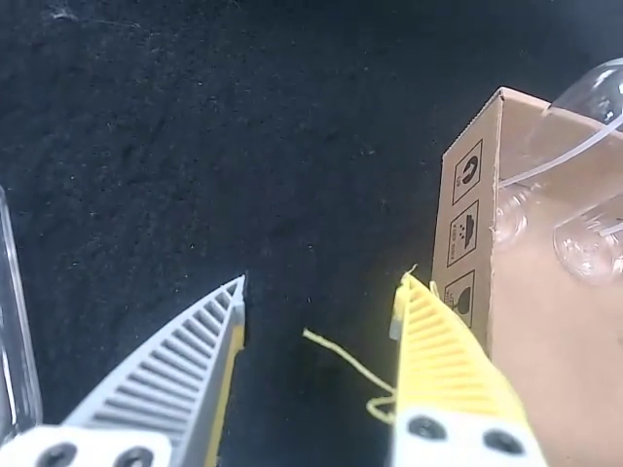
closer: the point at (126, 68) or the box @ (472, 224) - The box @ (472, 224)
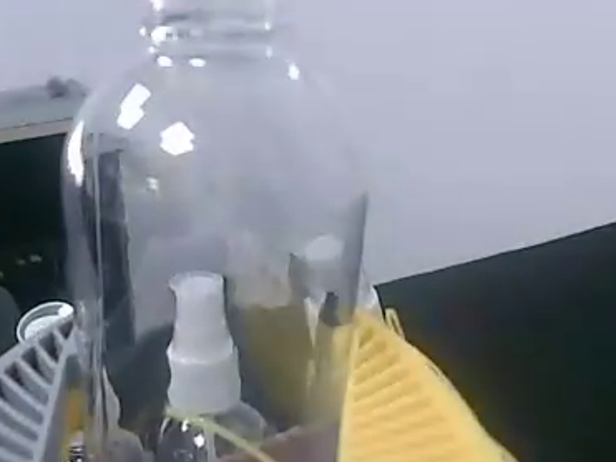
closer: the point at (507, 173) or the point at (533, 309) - The point at (533, 309)
